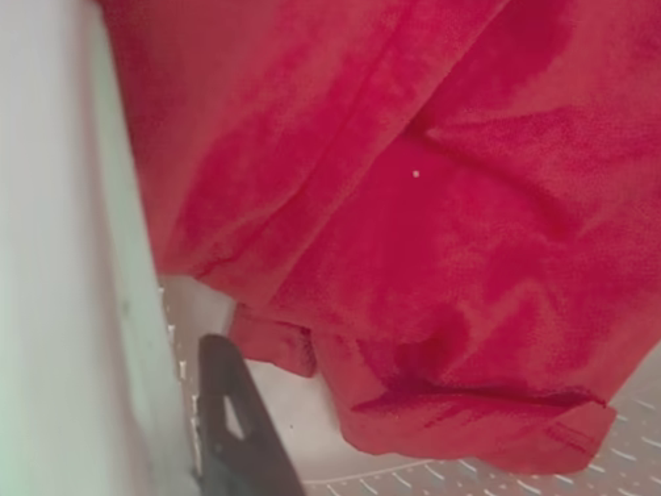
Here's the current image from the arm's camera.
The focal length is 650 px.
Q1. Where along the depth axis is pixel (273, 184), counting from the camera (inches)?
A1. approximately 7.0 in

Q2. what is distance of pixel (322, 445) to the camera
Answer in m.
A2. approximately 0.246 m

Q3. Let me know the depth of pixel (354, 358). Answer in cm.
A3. approximately 24.0 cm

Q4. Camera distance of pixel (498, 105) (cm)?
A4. approximately 20.7 cm

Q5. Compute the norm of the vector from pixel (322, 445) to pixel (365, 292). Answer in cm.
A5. approximately 6.5 cm

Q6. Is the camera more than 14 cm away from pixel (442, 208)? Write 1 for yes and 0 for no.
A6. 1

